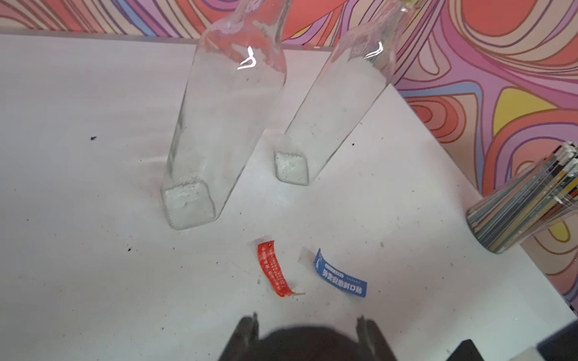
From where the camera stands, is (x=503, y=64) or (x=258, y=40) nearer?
(x=258, y=40)

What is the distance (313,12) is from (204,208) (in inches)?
18.43

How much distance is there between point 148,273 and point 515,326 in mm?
494

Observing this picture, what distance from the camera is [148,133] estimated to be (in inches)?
15.22

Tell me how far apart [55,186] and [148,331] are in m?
0.153

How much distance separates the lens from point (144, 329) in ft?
0.934

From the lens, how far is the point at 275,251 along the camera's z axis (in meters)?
0.374

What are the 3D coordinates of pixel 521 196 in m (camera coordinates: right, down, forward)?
(0.356, 0.021, 0.485)

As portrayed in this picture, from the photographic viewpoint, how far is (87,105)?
372 mm

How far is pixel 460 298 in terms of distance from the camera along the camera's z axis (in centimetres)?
45.4

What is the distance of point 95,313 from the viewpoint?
27.6 cm

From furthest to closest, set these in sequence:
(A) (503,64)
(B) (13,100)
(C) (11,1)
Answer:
1. (A) (503,64)
2. (C) (11,1)
3. (B) (13,100)

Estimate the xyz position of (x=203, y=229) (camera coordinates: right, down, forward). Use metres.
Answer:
(-0.089, 0.047, 0.352)

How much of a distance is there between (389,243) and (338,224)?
8.2 centimetres

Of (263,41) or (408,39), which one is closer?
(263,41)

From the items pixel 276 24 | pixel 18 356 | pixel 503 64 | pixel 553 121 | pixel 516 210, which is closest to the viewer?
pixel 276 24

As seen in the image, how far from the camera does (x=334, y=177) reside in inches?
18.85

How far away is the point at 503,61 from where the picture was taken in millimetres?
617

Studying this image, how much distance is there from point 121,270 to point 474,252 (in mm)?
500

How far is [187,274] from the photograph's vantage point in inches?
12.64

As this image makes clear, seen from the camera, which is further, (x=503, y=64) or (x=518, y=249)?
(x=503, y=64)

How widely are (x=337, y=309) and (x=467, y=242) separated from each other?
11.48 inches

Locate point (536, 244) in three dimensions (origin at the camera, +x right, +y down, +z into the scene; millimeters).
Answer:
(497, 118, 644)
